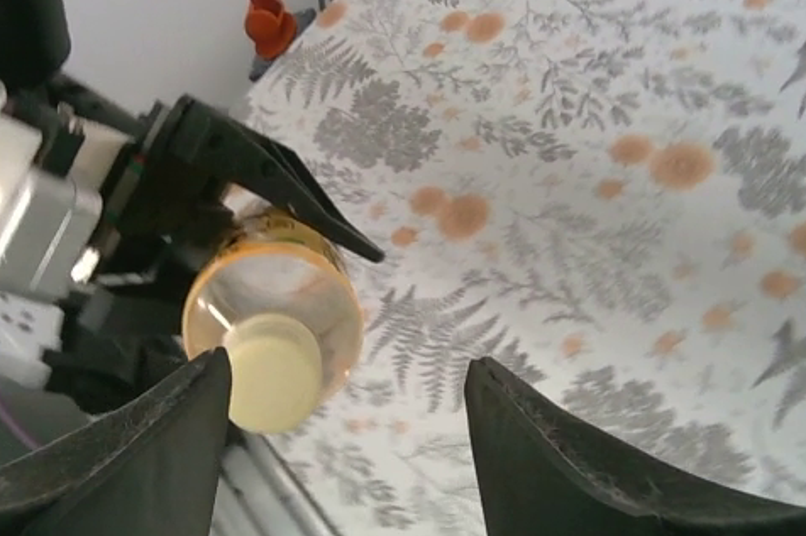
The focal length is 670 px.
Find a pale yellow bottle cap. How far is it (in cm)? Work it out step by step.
Location: (276, 367)
Edges: (268, 313), (280, 432)
Apparent size = sqrt((280 - 268)^2 + (432 - 313)^2) = 120 px
Actual size: about 3.5 cm
Distance from the camera = focal length * actual size / apparent size = 670 * 3.5 / 120 = 19.5 cm
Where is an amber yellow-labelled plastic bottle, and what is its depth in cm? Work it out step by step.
Location: (273, 300)
Edges: (200, 272), (345, 379)
Apparent size = sqrt((345 - 200)^2 + (379 - 272)^2) = 180 px
Actual size: about 6.1 cm
Distance from the camera = focal length * actual size / apparent size = 670 * 6.1 / 180 = 22.7 cm
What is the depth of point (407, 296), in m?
0.566
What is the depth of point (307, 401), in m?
0.188
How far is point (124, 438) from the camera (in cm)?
9.3
